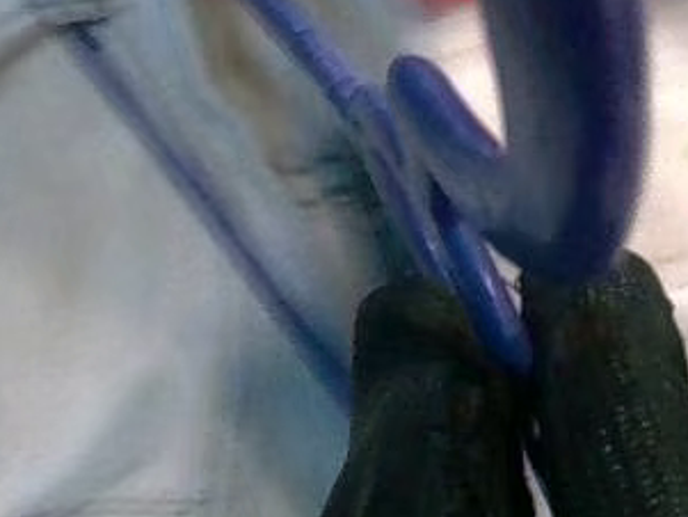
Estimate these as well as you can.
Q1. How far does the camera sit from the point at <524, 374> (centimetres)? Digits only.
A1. 7.7

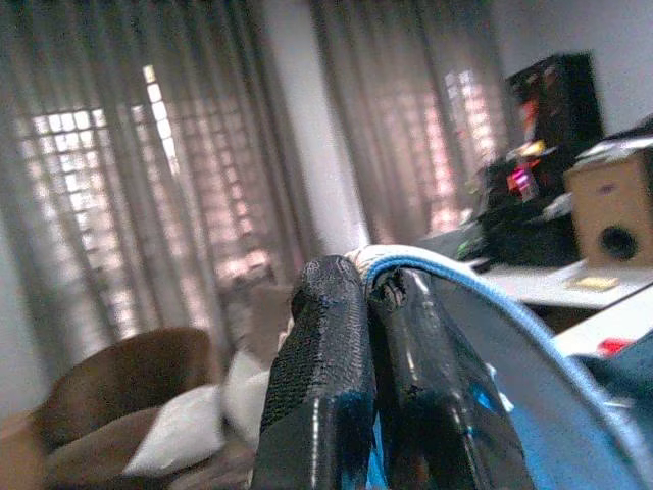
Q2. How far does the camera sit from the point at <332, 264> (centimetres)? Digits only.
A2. 8.8

